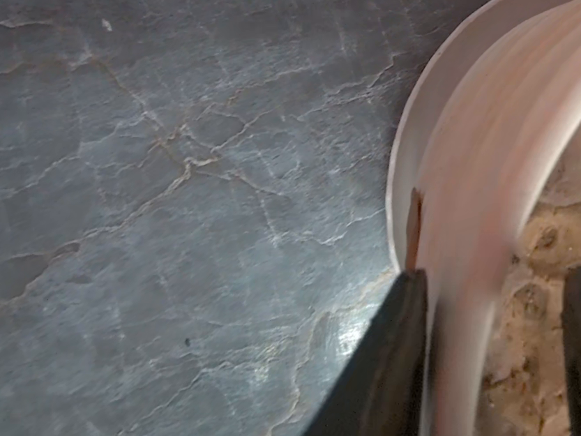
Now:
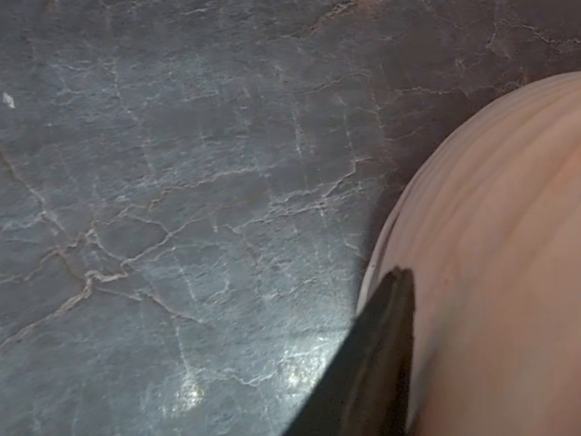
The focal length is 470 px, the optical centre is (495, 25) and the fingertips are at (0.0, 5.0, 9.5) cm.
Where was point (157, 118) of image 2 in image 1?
[225, 31]
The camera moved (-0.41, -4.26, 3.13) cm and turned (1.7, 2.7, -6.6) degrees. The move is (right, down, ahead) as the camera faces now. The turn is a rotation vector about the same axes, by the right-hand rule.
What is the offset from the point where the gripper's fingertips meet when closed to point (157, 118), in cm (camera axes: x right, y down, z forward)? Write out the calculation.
Match in image 1: (225, 31)
Lens distortion: small
Corrected for the turn = (225, 31) rotated by (-1.7, -2.7, 6.6) degrees = (195, 12)
Disparity in y = 12 − 118 = -106 px
Pixels from centre = 12 − 25 = -13 px
Depth = (focal length × move down − pixels from centre × move ahead) ÷ disparity = (470 × (-4.26) − (-13) × 3.13) ÷ (-106) = (-2002.2 − (-40.69)) ÷ (-106) = -1961.51 ÷ (-106) = 18.5 cm
Right of the camera ≈ -13.3 cm
Down from the camera ≈ 3.5 cm
From the fingertips = (right, down, depth) − fingertips = (-13.3, 3.5, 18.5) − (0.0, 5.0, 9.5) = (-13.3, -1.5, 9.0) cm
If I closed now, would that point be between the fingertips? no
